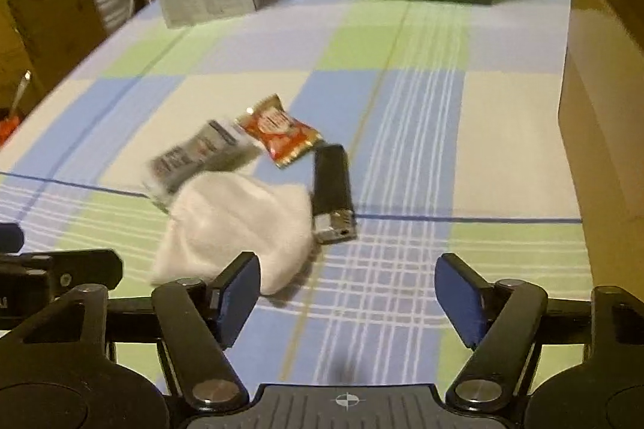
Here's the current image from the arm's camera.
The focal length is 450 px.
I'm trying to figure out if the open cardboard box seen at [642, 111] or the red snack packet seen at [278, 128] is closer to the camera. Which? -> open cardboard box
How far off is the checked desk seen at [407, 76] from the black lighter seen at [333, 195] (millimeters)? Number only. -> 165
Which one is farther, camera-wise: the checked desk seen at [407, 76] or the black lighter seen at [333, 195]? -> checked desk
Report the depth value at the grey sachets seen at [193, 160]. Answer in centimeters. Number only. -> 32.5
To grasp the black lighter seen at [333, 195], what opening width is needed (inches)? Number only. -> 1.1
